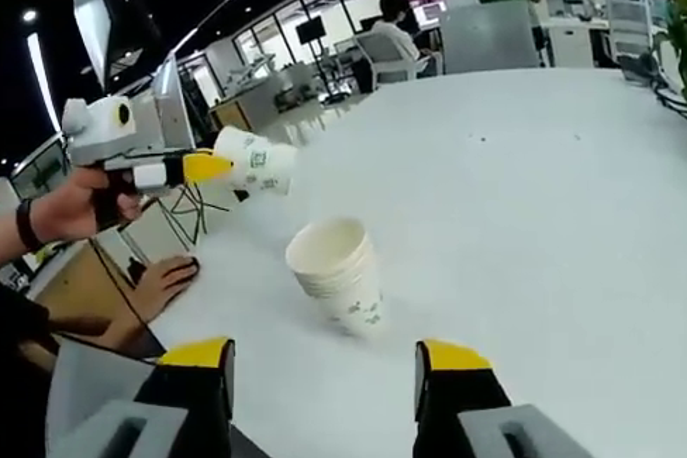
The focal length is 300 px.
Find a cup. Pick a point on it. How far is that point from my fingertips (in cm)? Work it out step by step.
Where the fingertips would meet: at (347, 319), depth ≈ 12.8 cm
Cup: at (262, 162), depth ≈ 29.3 cm
Forward = object depth - fingertip depth = 29.3 - 12.8 = 16.5 cm
Right of the fingertips ≈ -7.3 cm
Down from the fingertips ≈ -9.2 cm
Straight-line distance = √(forward² + right² + down²) = √(16.5² + (-7.3)² + (-9.2)²) = 20.3 cm
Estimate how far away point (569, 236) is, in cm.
25.8
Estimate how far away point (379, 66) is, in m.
2.111
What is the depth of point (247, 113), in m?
4.744
